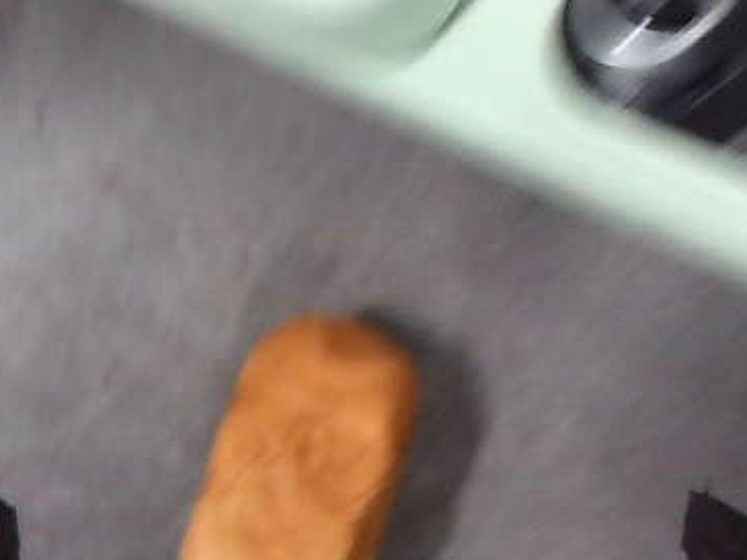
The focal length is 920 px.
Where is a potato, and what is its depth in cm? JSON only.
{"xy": [292, 509], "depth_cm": 24.1}
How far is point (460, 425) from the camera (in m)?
0.278
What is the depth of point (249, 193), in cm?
31.9
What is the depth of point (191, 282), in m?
0.319
